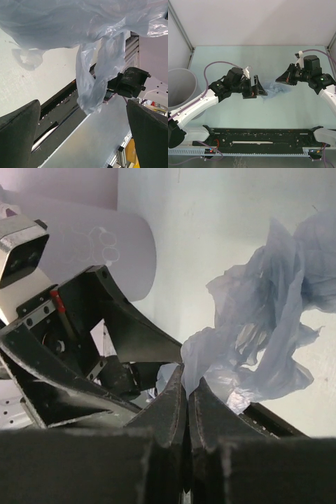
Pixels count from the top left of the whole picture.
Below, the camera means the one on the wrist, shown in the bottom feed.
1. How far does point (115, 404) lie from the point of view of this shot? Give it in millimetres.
That's 211 mm.
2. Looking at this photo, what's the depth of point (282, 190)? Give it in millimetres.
Somewhere near 367 mm.
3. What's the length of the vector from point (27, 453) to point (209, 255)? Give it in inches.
Best guess: 19.3 in.
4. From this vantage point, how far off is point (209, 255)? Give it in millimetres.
494 mm, roughly.
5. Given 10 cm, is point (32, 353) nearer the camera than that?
no
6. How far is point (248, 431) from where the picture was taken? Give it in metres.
Its depth is about 0.074 m.
